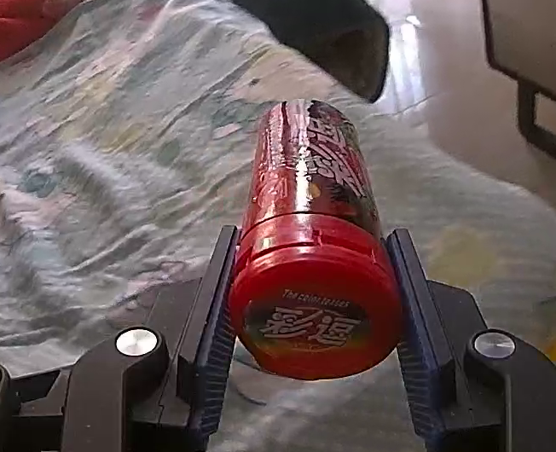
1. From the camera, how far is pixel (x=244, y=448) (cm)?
approx. 18.0 cm
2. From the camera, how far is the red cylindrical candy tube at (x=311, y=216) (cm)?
approx. 10.5 cm
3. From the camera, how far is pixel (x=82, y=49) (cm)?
approx. 46.7 cm
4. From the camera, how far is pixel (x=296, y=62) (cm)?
approx. 34.1 cm
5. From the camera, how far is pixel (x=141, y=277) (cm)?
approx. 25.3 cm
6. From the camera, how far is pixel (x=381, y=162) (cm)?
approx. 25.5 cm
